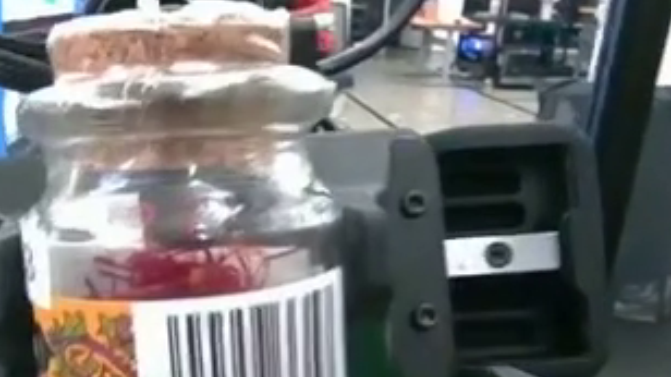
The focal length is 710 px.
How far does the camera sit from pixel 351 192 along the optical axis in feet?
0.496

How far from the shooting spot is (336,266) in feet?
0.297

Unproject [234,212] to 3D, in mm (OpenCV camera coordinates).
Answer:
(-12, 3, 80)

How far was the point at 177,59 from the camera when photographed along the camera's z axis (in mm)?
80

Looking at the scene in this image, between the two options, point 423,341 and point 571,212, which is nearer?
point 423,341

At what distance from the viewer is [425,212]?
155 millimetres

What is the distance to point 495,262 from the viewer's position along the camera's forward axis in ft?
0.562

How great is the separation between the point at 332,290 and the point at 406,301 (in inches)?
2.48

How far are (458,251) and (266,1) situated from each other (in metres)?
0.076

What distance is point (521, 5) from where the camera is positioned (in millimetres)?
6348

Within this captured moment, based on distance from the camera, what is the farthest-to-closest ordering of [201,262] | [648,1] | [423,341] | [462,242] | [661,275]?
[661,275] → [648,1] → [462,242] → [423,341] → [201,262]

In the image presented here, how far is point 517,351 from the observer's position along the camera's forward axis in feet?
0.588

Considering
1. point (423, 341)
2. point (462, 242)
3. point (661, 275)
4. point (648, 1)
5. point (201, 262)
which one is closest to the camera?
point (201, 262)

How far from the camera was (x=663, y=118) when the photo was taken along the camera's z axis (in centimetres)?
188.2

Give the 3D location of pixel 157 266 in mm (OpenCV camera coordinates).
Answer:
(-20, 9, 76)

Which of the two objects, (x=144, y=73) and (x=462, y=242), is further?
(x=462, y=242)

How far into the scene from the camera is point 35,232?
0.082 meters

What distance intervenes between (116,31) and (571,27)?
6.541 metres

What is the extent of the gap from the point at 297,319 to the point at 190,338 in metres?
0.013

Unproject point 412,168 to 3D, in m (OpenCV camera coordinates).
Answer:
(0.015, -0.004, 0.157)

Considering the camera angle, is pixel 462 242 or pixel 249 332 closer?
pixel 249 332

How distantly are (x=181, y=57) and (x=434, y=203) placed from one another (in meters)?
0.086
